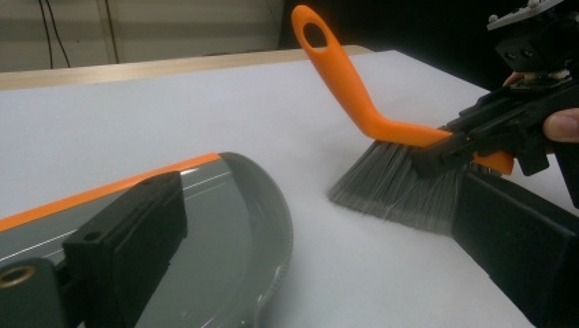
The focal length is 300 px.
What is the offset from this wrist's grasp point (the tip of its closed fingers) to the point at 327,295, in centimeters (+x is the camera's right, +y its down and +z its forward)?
(1.3, 7.2, 6.5)

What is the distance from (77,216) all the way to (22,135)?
0.386ft

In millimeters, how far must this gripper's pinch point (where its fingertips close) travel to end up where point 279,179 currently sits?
143

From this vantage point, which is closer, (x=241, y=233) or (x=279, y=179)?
(x=241, y=233)

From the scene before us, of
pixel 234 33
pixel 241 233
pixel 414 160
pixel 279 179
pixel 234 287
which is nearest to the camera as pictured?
pixel 234 287

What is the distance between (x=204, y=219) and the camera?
0.670ft

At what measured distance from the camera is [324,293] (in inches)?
7.07

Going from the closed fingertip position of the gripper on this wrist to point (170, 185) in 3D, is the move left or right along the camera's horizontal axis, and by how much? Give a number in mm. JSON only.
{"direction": "left", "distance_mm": 46}

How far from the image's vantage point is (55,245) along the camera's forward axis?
17.0 centimetres

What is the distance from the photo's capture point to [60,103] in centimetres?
28.7

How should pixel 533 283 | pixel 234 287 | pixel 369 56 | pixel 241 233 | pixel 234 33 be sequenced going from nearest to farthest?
pixel 533 283 → pixel 234 287 → pixel 241 233 → pixel 369 56 → pixel 234 33

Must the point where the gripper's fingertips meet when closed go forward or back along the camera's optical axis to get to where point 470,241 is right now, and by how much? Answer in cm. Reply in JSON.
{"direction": "back", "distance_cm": 3.5}

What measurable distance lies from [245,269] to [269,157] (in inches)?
4.73

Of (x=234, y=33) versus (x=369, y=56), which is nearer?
(x=369, y=56)

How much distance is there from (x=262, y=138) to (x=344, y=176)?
0.094 meters

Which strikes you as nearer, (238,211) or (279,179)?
(238,211)

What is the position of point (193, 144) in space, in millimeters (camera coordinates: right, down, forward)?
(-89, -19, 274)

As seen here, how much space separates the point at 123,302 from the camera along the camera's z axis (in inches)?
2.54

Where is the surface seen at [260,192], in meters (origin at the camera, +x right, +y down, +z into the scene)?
(-0.021, 0.020, 0.212)

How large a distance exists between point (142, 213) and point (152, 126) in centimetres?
23.6

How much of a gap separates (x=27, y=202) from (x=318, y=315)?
0.200 m

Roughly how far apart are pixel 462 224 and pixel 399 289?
0.422 feet

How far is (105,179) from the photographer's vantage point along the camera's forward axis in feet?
0.726

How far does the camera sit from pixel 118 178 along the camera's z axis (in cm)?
22.4

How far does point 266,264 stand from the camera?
0.183 meters

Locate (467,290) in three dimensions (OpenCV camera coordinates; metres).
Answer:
(0.120, 0.085, 0.199)

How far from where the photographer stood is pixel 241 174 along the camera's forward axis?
23.1cm
